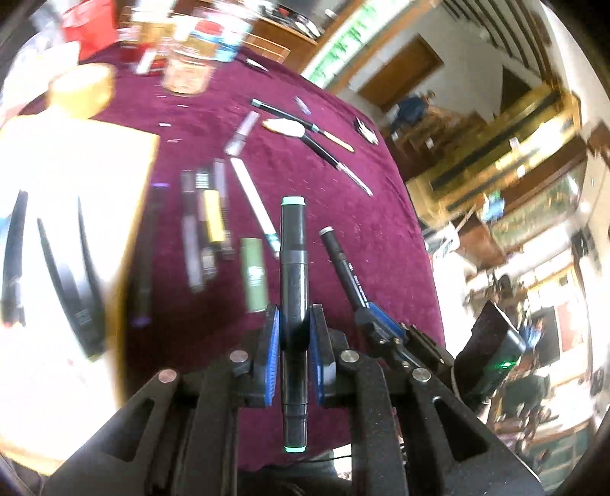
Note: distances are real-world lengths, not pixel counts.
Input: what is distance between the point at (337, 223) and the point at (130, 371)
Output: 33.0 centimetres
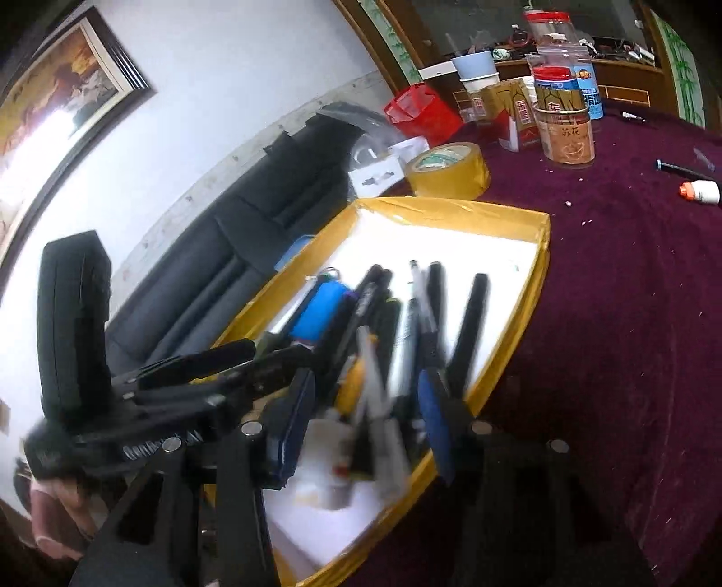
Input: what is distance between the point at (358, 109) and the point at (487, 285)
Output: 131.7 centimetres
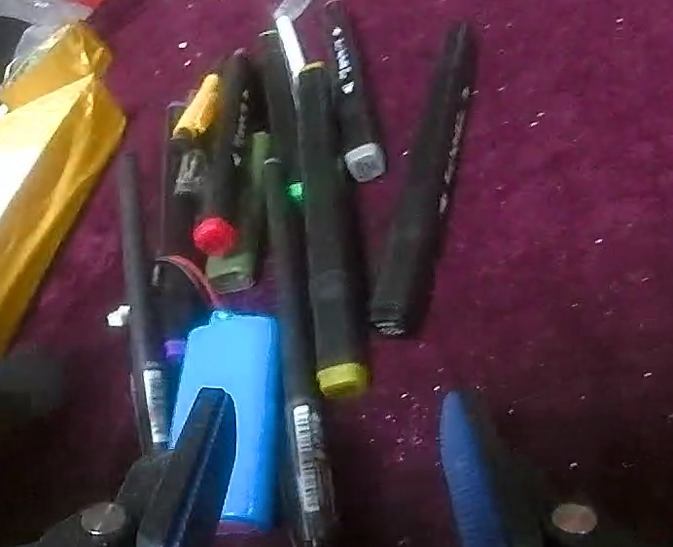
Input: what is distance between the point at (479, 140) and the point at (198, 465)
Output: 15.6 centimetres
